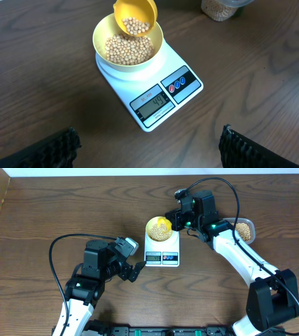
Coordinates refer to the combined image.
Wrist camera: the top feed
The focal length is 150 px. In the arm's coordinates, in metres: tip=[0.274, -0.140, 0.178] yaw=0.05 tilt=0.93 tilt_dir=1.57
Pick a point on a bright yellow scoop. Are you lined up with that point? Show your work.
Bright yellow scoop: pixel (136, 16)
Spot straight below the gripper: (142, 152)
Offset right in the image ≈ -0.019 m
Offset up in the image ≈ 0.213 m
Image right, in the arm's axes = (cos(yaw), sin(yaw)) = (cos(0.05), sin(0.05)) = (0.999, 0.050)
Image up, in the arm's axes = (-sin(yaw), cos(yaw)) = (-0.050, 0.999)
Move = offset right × image right + offset up × image up = -0.019 × (0.999, 0.050) + 0.213 × (-0.050, 0.999) = (-0.030, 0.212) m
Goal = tip + move = (0.274, -0.140) + (-0.030, 0.212) = (0.244, 0.072) m
Length of the move = √((-0.030)² + 0.212²) = 0.214 m
Lined up (within 0.02 m)? 0.214 ≥ 0.02, so no
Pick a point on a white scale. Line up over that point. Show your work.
White scale: pixel (149, 88)
Spot straight below the gripper: (142, 152)
Offset right in the image ≈ 0.010 m
Offset up in the image ≈ 0.108 m
Image right, in the arm's axes = (cos(yaw), sin(yaw)) = (cos(0.05), sin(0.05)) = (0.999, 0.050)
Image up, in the arm's axes = (-sin(yaw), cos(yaw)) = (-0.050, 0.999)
Move = offset right × image right + offset up × image up = 0.010 × (0.999, 0.050) + 0.108 × (-0.050, 0.999) = (0.005, 0.108) m
Goal = tip + move = (0.274, -0.140) + (0.005, 0.108) = (0.279, -0.032) m
Length of the move = √(0.005² + 0.108²) = 0.108 m
Lined up already (within 0.02 m)? 0.108 ≥ 0.02, so no
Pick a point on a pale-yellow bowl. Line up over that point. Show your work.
Pale-yellow bowl: pixel (128, 46)
Spot straight below the gripper: (142, 152)
Offset right in the image ≈ -0.032 m
Offset up in the image ≈ 0.180 m
Image right, in the arm's axes = (cos(yaw), sin(yaw)) = (cos(0.05), sin(0.05)) = (0.999, 0.050)
Image up, in the arm's axes = (-sin(yaw), cos(yaw)) = (-0.050, 0.999)
Move = offset right × image right + offset up × image up = -0.032 × (0.999, 0.050) + 0.180 × (-0.050, 0.999) = (-0.041, 0.178) m
Goal = tip + move = (0.274, -0.140) + (-0.041, 0.178) = (0.233, 0.038) m
Length of the move = √((-0.041)² + 0.178²) = 0.183 m
Lined up already (within 0.02 m)? 0.183 ≥ 0.02, so no
